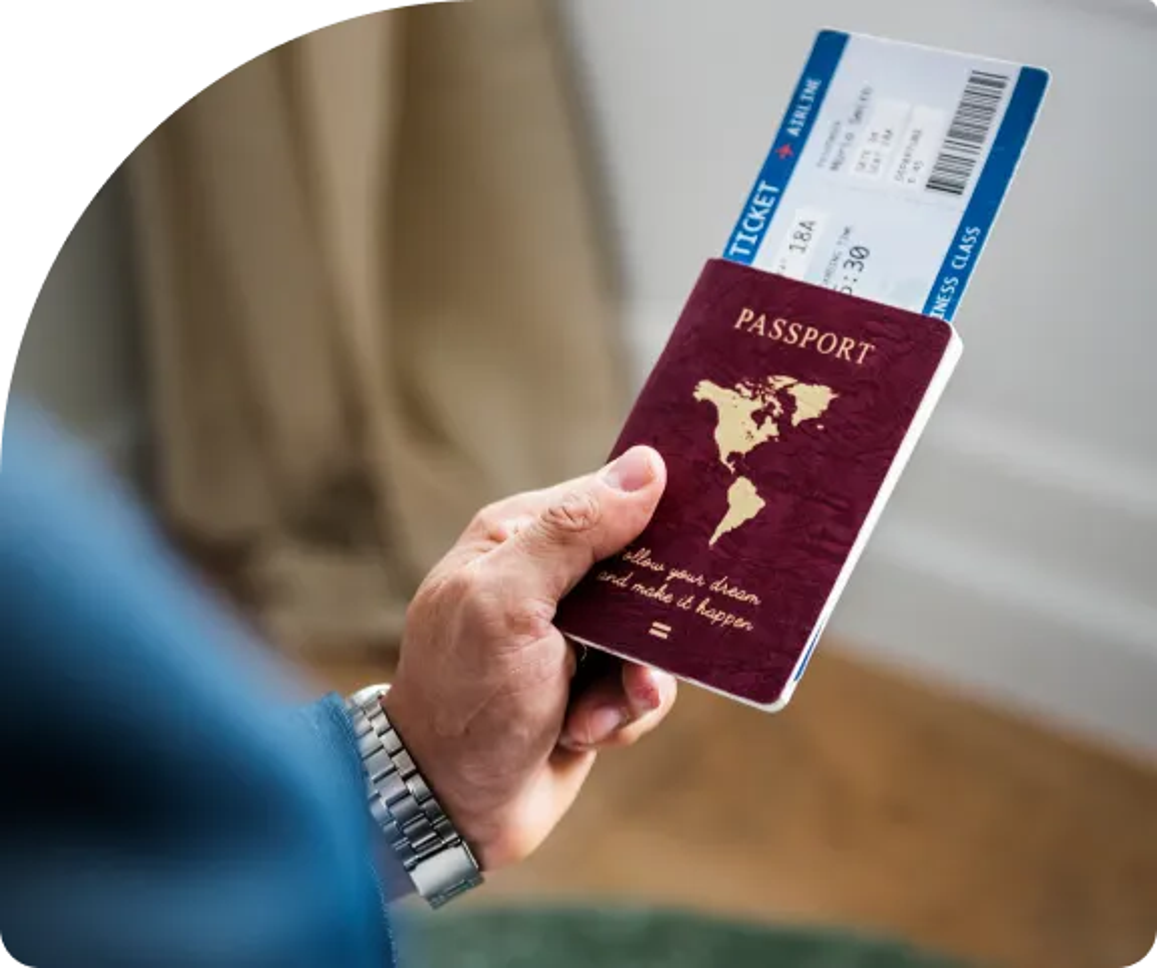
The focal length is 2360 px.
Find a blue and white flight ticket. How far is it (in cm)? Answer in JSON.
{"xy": [888, 171], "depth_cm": 72.4}
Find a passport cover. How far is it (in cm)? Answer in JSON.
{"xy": [760, 476], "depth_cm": 68.4}
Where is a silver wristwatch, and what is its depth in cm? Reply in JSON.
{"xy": [408, 806], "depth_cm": 73.5}
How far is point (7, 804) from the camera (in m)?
0.478
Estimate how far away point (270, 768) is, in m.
0.493
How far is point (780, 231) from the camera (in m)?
0.725
